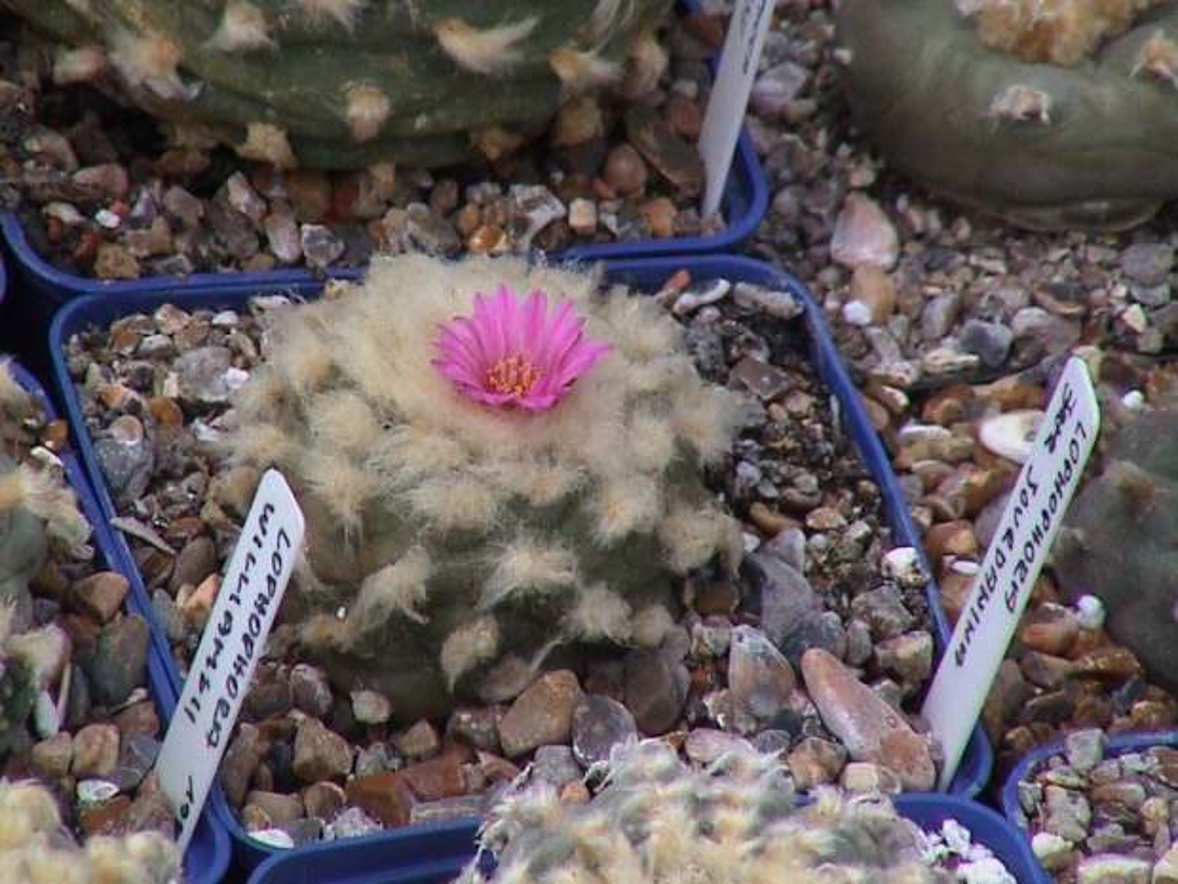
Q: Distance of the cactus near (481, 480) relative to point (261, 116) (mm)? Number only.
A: 77
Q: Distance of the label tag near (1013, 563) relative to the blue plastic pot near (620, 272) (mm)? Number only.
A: 98
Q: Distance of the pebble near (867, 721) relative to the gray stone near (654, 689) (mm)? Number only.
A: 26
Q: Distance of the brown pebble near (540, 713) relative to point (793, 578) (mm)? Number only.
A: 42
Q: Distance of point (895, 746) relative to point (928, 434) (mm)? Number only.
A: 64
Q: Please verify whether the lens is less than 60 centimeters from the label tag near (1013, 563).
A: Yep.
